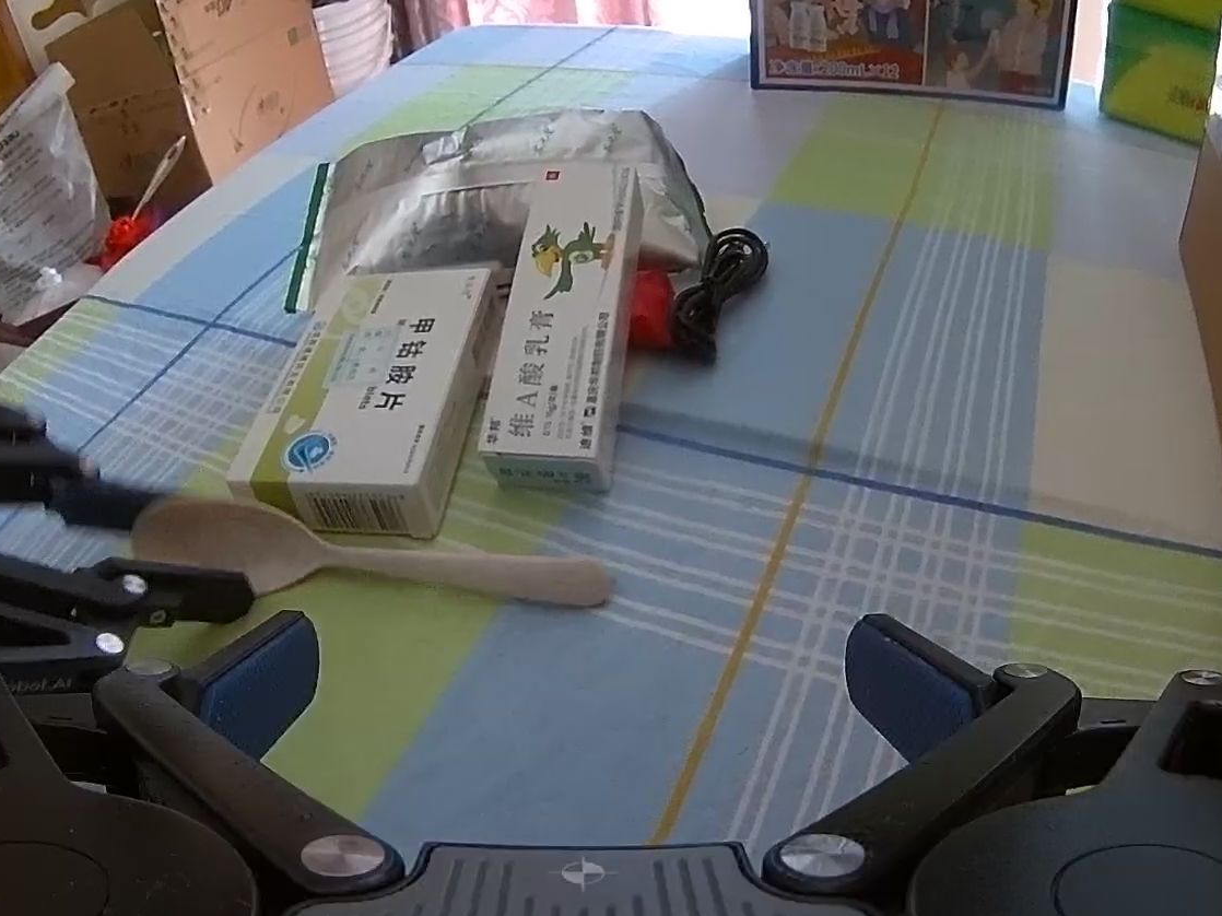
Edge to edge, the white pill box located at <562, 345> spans 1.6 inches.
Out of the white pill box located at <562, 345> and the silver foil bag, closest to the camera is the white pill box.
